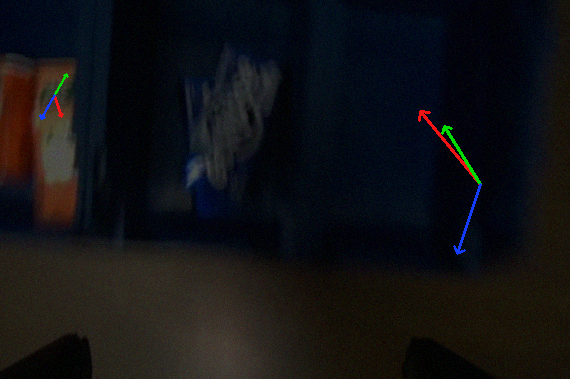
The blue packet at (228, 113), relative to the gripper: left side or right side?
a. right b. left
b.
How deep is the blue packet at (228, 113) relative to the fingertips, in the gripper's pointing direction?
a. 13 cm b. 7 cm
a.
